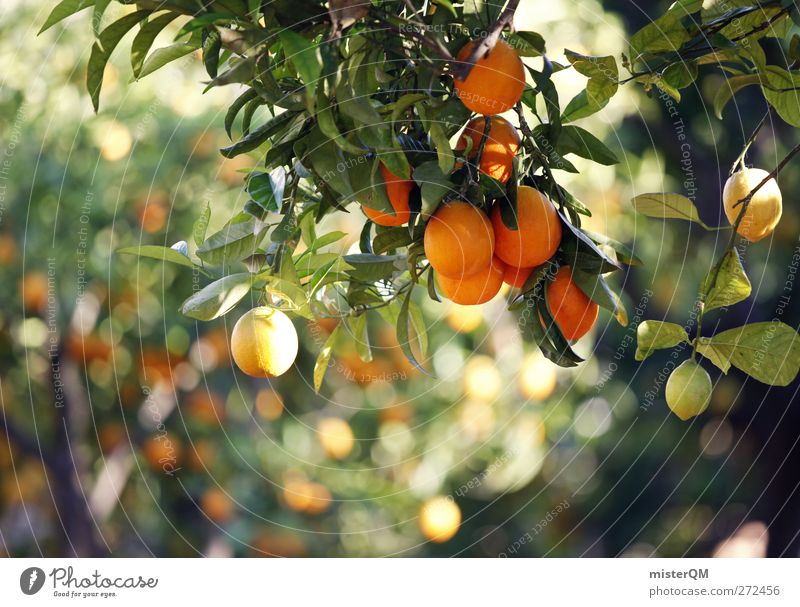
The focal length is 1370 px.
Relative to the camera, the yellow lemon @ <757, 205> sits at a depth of 1.46 m.
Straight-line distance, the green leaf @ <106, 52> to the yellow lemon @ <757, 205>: 0.69 m.
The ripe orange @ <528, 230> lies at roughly 1.29 m from the camera.
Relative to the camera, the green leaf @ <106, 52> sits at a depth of 1.25 m.
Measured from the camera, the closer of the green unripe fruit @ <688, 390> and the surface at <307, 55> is the surface at <307, 55>.
